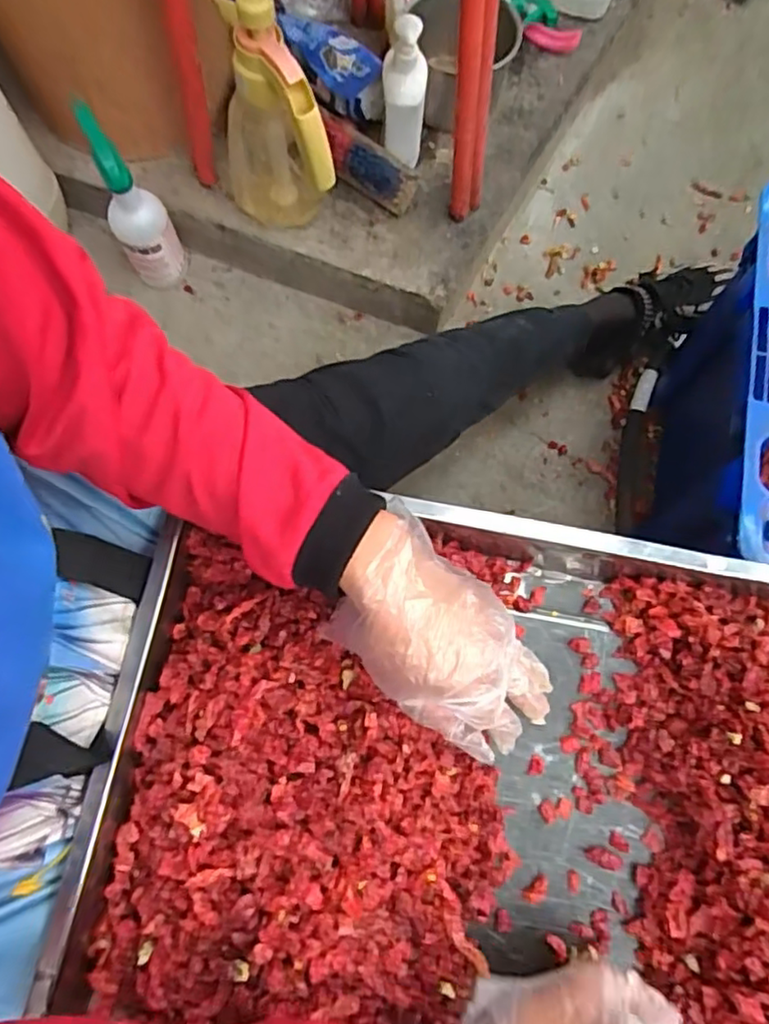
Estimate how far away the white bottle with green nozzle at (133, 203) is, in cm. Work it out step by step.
Edge pixels: (72, 106), (179, 283)
Real size: about 26.7 cm
Apparent size = sqrt((179 - 72)^2 + (283 - 106)^2) = 207 px
Focal length: about 640 px
Depth = focal length * real size / apparent size = 640 * 26.7 / 207 = 82.6 cm
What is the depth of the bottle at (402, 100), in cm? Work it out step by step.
Edge pixels: (405, 13), (405, 166)
Real size: about 19.7 cm
Apparent size = 166 - 13 = 153 px
Depth = focal length * real size / apparent size = 640 * 19.7 / 153 = 82.4 cm
